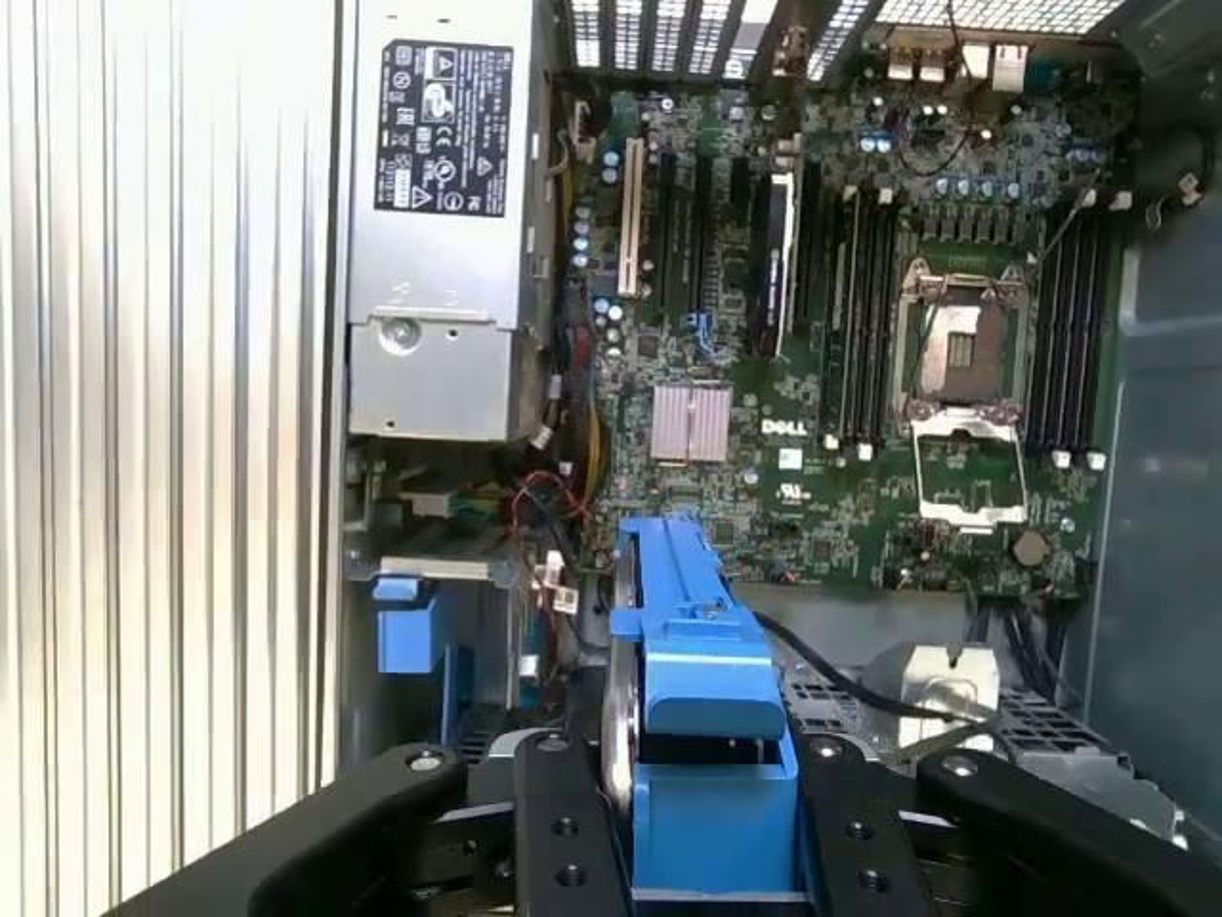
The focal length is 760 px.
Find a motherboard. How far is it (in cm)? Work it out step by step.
Pixel: (850, 306)
Edge pixels: (833, 580), (855, 79)
Size in the image = sqrt((855 - 833)^2 + (580 - 79)^2) = 501 px
Actual size ≈ 29.4 cm
Depth = focal length * actual size / size in the image = 760 * 29.4 / 501 = 44.6 cm
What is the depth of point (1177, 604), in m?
0.39
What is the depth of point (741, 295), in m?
0.44
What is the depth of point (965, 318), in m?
0.44
